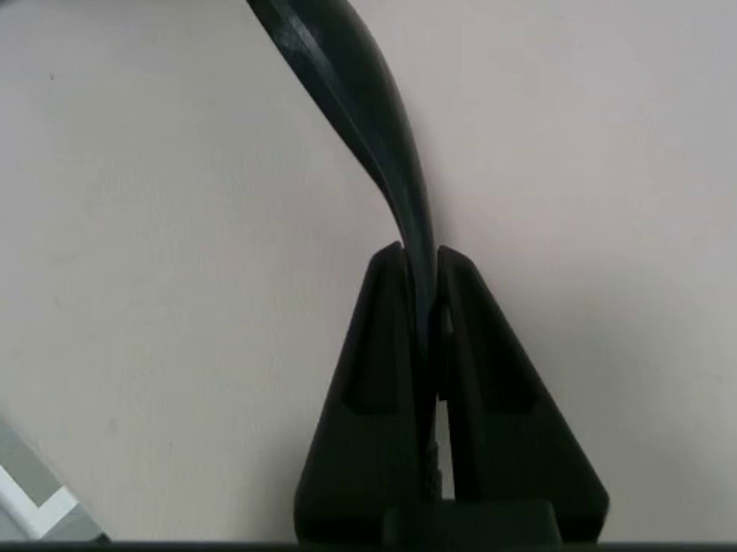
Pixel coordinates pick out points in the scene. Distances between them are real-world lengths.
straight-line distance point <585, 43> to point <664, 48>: 2.5cm.
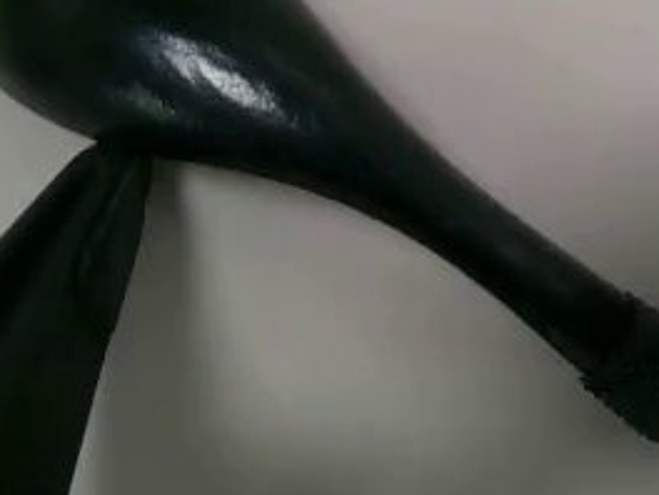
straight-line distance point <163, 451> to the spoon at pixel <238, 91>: 5.4cm.
